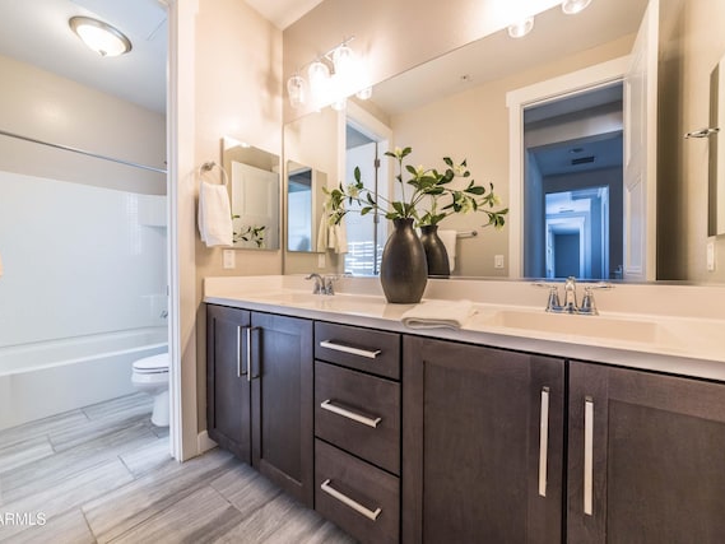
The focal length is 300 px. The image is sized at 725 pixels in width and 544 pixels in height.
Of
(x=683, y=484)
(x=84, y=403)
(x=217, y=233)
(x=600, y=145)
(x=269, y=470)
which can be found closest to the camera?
(x=683, y=484)

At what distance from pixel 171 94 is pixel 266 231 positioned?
837mm

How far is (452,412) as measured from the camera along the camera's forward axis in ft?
2.63

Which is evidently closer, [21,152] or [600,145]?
[600,145]

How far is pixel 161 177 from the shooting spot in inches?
119

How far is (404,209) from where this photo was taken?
130 cm

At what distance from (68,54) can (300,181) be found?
6.38 ft

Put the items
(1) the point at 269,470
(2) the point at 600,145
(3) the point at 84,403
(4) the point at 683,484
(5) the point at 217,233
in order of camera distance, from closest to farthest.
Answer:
(4) the point at 683,484
(2) the point at 600,145
(1) the point at 269,470
(5) the point at 217,233
(3) the point at 84,403

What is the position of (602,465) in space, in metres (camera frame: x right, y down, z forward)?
(0.49, 0.39, 0.62)

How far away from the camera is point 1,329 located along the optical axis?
6.99 ft

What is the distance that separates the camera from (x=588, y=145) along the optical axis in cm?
112

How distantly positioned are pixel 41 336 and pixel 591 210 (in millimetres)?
3543

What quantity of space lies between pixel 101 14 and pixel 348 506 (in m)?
2.85

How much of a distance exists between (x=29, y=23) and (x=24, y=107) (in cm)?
65

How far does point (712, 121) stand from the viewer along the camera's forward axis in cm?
92

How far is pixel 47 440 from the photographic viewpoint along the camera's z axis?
5.55 ft

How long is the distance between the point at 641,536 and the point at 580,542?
0.11 meters

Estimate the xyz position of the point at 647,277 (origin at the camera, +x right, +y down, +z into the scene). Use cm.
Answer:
(95, 2, 102)

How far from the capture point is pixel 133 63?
89.1 inches

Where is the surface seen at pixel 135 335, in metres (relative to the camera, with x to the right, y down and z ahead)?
(-2.07, 0.58, 2.76)

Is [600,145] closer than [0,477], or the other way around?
[600,145]

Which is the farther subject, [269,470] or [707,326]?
[269,470]

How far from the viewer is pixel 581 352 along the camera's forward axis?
25.2 inches
